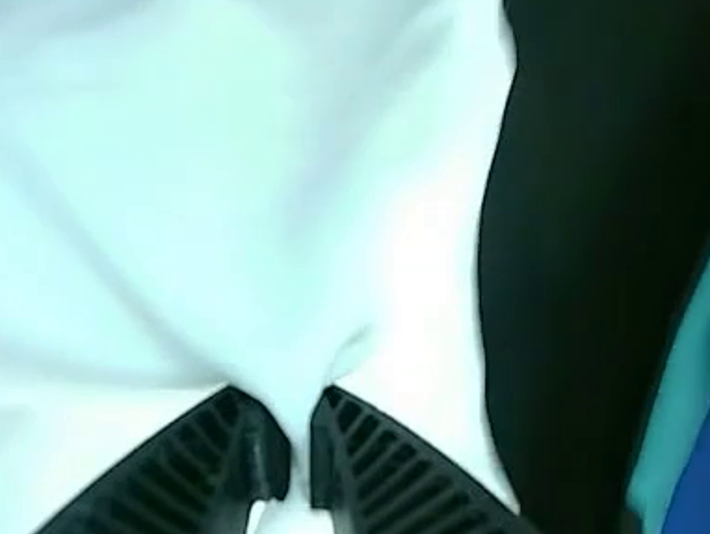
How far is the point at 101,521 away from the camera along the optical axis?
0.315 ft

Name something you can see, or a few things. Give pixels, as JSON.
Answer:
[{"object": "white shirt", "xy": [112, 198]}]

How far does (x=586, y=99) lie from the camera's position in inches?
8.69

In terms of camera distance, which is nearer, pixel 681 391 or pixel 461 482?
pixel 461 482

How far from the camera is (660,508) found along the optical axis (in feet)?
0.66

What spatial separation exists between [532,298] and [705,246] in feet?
0.16

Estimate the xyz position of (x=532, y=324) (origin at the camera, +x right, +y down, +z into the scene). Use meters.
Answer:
(0.046, 0.015, 0.218)

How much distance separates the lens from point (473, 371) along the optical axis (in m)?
0.20

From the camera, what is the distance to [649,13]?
0.22 metres

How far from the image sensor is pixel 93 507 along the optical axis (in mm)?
98

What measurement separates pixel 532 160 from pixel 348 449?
0.13 meters

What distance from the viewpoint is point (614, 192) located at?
22.1 cm

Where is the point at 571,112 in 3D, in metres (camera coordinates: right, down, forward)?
(0.057, -0.040, 0.220)

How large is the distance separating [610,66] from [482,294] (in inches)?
2.72

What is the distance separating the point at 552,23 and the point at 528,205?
4.8 centimetres

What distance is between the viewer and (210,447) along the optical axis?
0.11m

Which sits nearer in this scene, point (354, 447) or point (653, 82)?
point (354, 447)
